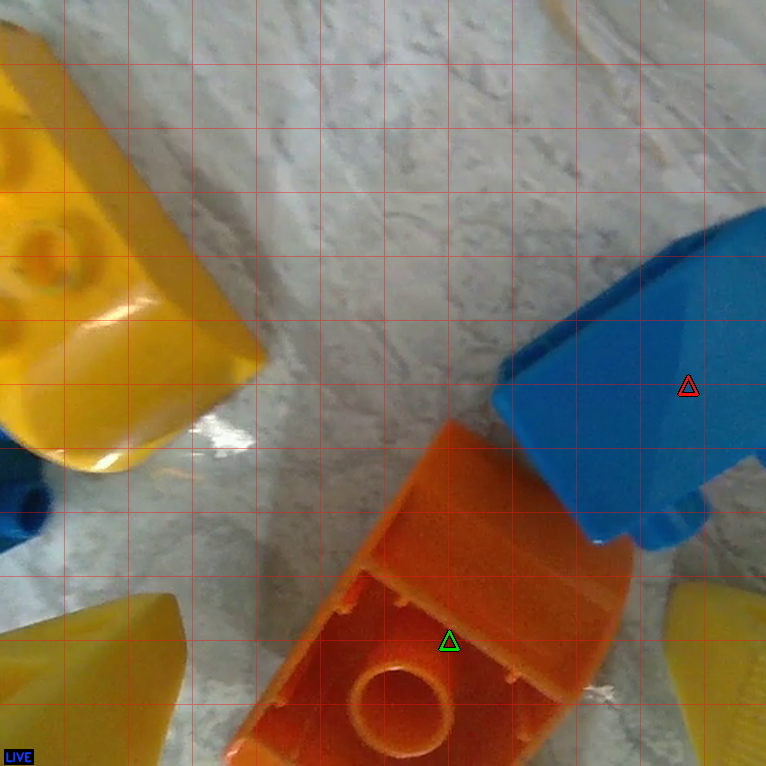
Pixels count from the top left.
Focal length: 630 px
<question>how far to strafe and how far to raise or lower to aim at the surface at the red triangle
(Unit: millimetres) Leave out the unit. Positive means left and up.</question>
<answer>(-25, 46)</answer>
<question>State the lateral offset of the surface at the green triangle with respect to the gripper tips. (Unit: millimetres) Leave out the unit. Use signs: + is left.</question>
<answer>-3</answer>
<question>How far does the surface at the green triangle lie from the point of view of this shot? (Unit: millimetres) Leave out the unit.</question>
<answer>82</answer>
